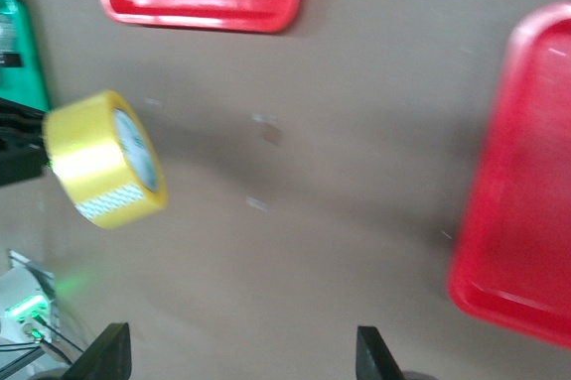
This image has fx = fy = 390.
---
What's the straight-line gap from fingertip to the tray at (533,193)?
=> approx. 380 mm
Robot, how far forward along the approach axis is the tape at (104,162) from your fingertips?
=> approx. 93 mm
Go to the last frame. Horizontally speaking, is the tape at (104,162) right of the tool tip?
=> no
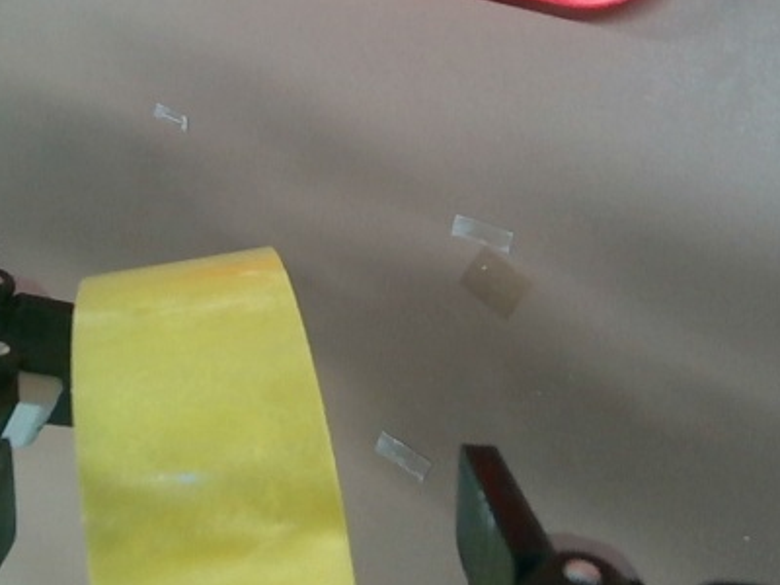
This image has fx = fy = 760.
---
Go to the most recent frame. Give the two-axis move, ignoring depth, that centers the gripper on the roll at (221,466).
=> left: 5 mm, then down: 0 mm
